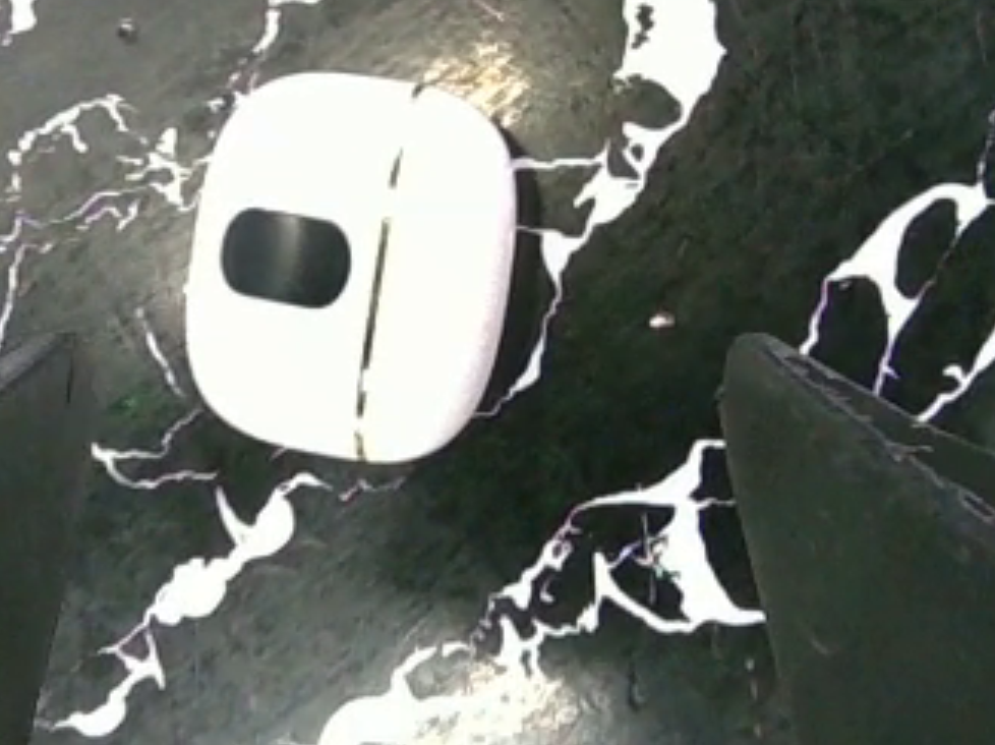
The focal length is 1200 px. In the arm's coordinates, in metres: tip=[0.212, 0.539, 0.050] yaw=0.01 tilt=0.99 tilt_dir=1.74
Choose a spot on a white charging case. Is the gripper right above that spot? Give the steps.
White charging case: pixel (355, 212)
Where the gripper would land: (419, 361)
Gap right in the image: about -0.008 m
Gap up in the image: about 0.020 m
Image right, in the arm's axes = (cos(yaw), sin(yaw)) = (cos(0.01), sin(0.01)) = (1.000, 0.010)
Image up, in the arm's axes = (-sin(yaw), cos(yaw)) = (-0.010, 1.000)
Move = gap right * image right + gap up * image up = -0.008 * (1.000, 0.010) + 0.020 * (-0.010, 1.000) = (-0.008, 0.020) m
Target = tip + move = (0.212, 0.539) + (-0.008, 0.020) = (0.204, 0.559) m
Distance to move = sqrt((-0.008)^2 + 0.020^2) = 0.022 m
Lined up (within 0.02 m)? 0.022 >= 0.02, so no
